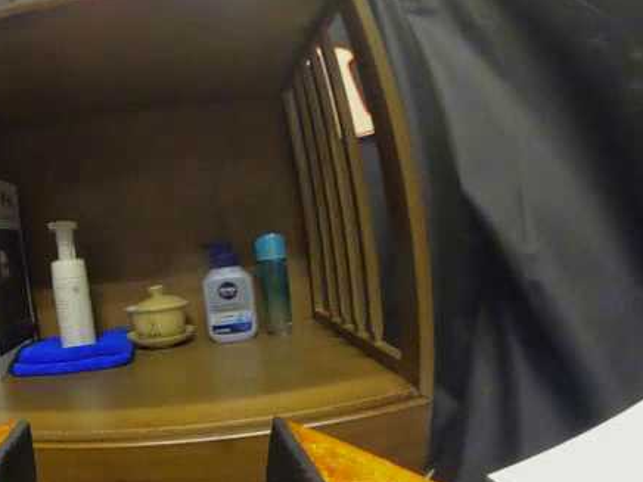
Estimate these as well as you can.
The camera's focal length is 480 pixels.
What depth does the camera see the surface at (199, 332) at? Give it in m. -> I'd estimate 0.648 meters.
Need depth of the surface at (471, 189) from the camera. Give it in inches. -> The camera is 44.7 inches from the surface at (471, 189).
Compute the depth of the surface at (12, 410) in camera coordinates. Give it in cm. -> 33.6 centimeters.
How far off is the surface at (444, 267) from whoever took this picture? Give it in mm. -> Maybe 1257 millimeters.
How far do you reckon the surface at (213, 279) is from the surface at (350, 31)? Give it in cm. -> The distance is about 36.5 centimeters.
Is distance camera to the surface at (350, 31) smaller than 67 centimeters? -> Yep.
